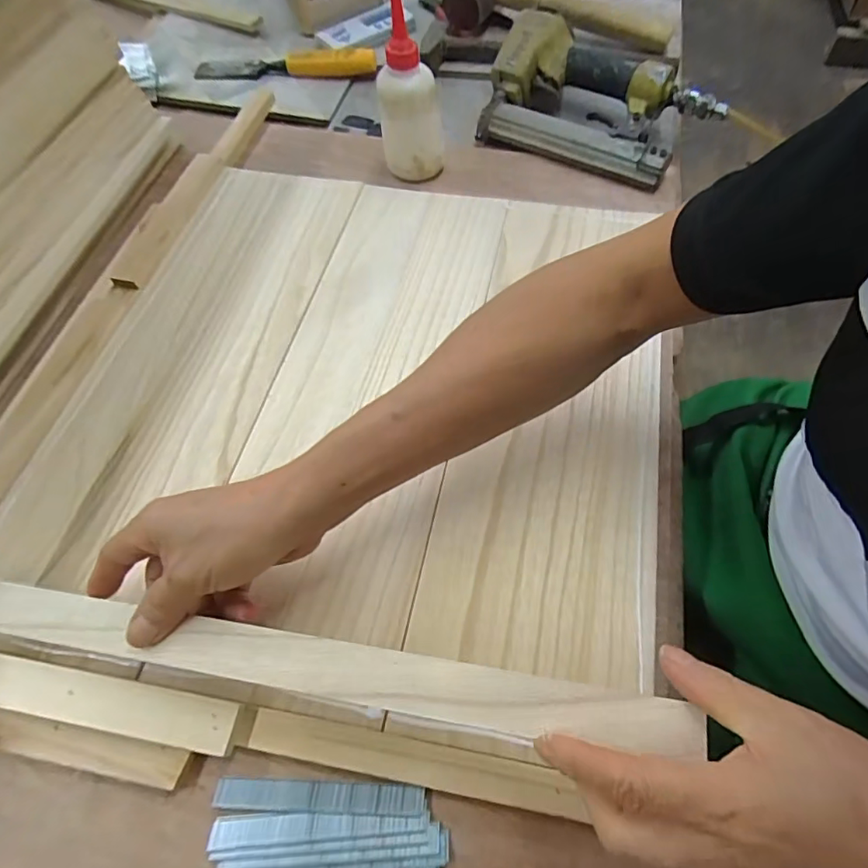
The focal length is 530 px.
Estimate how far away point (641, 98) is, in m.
0.535
